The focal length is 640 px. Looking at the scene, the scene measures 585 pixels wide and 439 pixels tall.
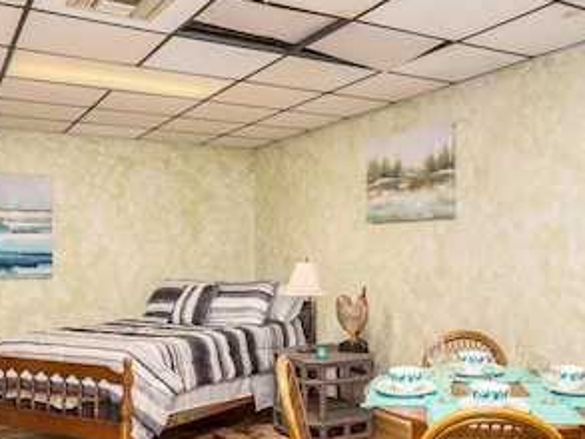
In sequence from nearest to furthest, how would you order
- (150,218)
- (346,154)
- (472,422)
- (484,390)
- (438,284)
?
(472,422) < (484,390) < (438,284) < (346,154) < (150,218)

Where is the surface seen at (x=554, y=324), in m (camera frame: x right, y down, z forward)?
(1.43, 0.57, 3.39)

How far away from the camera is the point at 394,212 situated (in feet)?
15.3

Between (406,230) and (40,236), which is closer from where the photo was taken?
(406,230)

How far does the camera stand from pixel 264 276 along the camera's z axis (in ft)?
21.8

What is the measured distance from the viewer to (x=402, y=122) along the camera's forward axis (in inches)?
183

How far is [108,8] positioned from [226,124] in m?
2.58

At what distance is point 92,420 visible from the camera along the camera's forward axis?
4100 millimetres

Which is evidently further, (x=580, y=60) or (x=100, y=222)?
(x=100, y=222)

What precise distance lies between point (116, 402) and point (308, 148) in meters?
2.80

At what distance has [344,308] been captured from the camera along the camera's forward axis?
15.8 feet

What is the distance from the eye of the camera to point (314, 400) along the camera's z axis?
471cm

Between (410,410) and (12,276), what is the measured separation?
15.0 ft

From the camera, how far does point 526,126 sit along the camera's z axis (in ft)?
11.8

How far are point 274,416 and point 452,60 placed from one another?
2924 millimetres

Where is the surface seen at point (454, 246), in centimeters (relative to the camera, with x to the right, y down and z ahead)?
(107, 18, 415)

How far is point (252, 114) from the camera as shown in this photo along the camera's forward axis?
16.8 feet

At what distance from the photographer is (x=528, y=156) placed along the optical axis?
11.8 feet

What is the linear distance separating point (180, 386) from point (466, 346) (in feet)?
6.31

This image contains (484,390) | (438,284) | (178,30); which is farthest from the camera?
(438,284)

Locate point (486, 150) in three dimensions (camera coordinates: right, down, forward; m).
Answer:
(1.20, -0.42, 3.90)

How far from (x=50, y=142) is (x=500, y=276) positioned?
4226 mm
